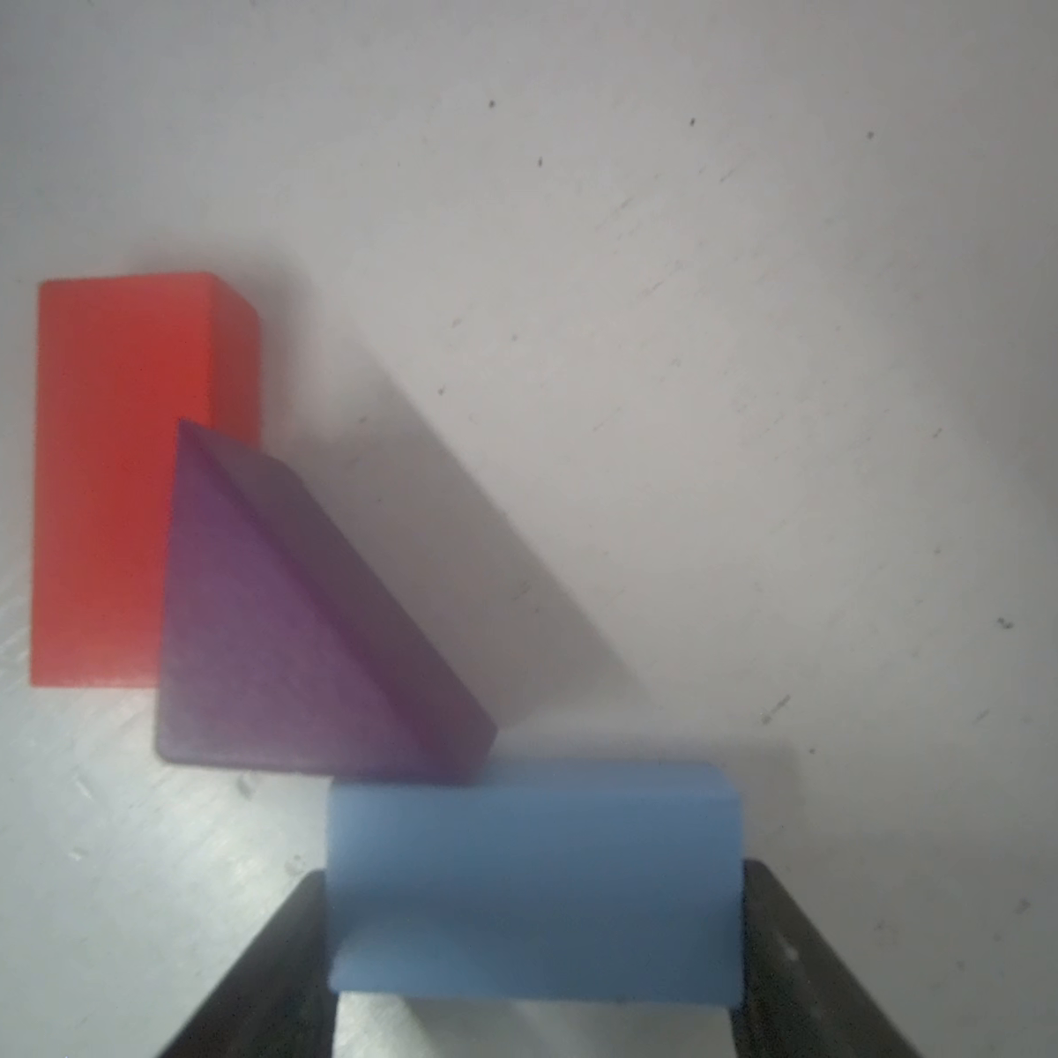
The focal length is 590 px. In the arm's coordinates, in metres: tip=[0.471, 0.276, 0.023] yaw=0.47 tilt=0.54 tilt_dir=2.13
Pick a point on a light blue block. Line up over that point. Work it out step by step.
Light blue block: pixel (533, 878)
Where the gripper would land: (497, 880)
Offset right in the picture ≈ 0.005 m
Offset up in the picture ≈ 0.008 m
Picture right, in the arm's axes = (cos(yaw), sin(yaw)) = (cos(0.47), sin(0.47)) = (0.892, 0.453)
Picture up, in the arm's axes = (-sin(yaw), cos(yaw)) = (-0.453, 0.892)
Move = offset right × picture right + offset up × picture up = 0.005 × (0.892, 0.453) + 0.008 × (-0.453, 0.892) = (0.001, 0.009) m
New position = tip + move = (0.471, 0.276) + (0.001, 0.009) = (0.472, 0.285) m
Distance to move = √(0.001² + 0.009²) = 0.009 m
Lined up already (within 0.02 m)? 0.009 < 0.02, so yes
